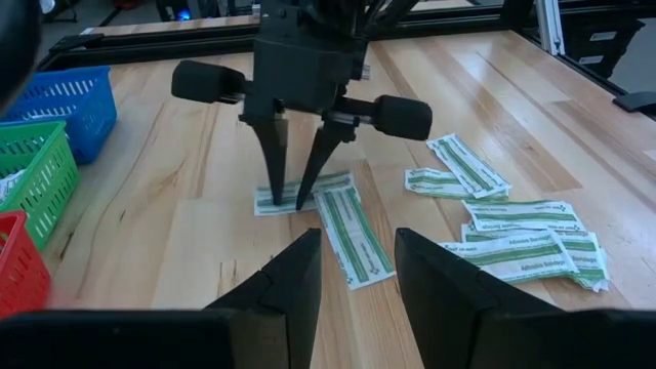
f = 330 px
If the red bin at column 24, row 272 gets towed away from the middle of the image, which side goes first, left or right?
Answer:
left
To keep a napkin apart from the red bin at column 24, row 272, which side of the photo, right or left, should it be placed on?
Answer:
right
